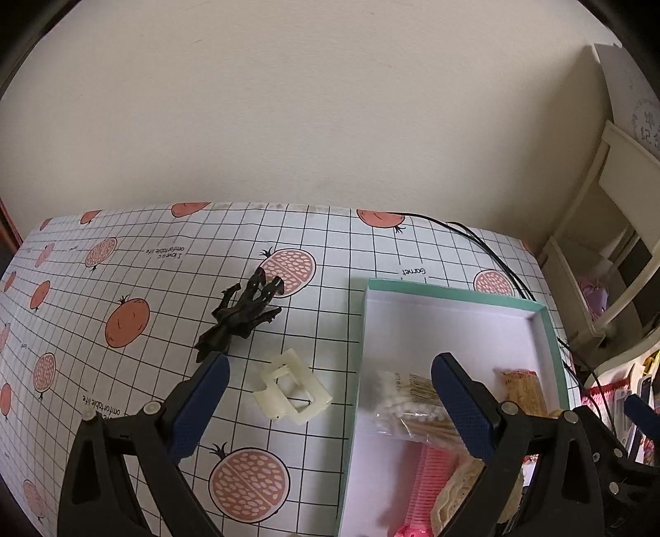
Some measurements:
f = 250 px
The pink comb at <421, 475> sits 5.4 in from the camera.
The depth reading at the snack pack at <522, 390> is 6.5 in.
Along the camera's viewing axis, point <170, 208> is 13.2 in out.
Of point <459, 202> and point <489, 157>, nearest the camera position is point <489, 157>.
